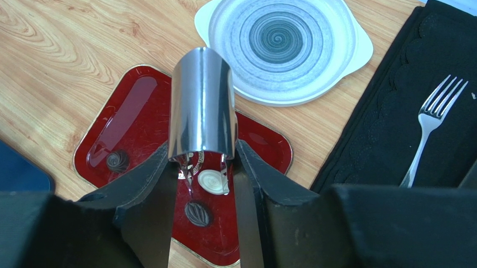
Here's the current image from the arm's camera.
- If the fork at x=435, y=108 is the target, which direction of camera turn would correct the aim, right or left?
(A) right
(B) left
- A
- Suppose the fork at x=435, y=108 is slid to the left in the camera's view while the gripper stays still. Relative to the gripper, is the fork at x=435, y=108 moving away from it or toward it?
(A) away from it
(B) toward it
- B
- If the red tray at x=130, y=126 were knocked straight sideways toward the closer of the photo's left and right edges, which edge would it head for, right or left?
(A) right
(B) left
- B
